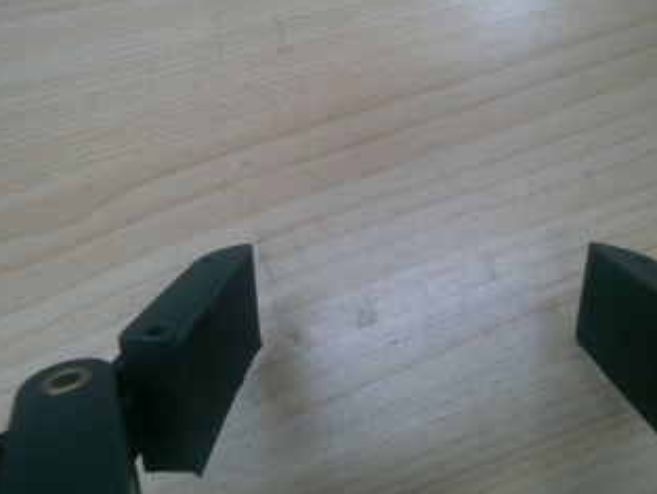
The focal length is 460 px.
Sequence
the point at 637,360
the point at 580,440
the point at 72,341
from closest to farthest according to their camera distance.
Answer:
the point at 637,360 → the point at 580,440 → the point at 72,341

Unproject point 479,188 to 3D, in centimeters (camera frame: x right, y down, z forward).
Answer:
(4.3, -1.7, 12.5)

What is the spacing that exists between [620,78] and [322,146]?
9.6cm

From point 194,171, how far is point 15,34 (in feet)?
0.299

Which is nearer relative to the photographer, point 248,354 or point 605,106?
point 248,354

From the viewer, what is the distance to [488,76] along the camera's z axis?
0.139m

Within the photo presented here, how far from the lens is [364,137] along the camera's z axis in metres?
0.135

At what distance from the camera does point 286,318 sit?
0.382ft

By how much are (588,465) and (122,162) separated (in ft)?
0.479

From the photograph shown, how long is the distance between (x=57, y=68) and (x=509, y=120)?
148 mm

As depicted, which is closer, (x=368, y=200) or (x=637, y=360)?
(x=637, y=360)

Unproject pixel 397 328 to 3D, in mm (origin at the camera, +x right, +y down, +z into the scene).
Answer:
(17, 20, 112)

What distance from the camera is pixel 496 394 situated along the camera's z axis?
104mm

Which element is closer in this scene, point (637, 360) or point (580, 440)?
point (637, 360)

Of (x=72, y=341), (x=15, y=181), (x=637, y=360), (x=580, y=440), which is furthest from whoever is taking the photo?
(x=15, y=181)

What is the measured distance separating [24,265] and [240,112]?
0.241ft

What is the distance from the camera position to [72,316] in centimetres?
12.3

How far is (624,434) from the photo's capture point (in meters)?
0.097

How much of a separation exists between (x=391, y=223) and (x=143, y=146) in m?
0.079

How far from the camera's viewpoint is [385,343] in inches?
4.37

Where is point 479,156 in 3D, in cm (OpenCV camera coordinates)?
(4.4, -2.6, 12.9)

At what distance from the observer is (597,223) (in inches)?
4.61

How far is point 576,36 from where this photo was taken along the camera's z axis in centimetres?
14.2
